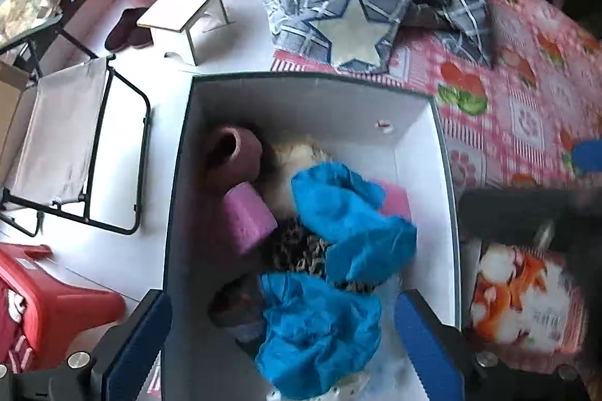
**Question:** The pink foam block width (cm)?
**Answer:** Close to 3.6cm.

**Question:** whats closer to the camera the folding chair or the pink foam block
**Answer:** The pink foam block is nearer.

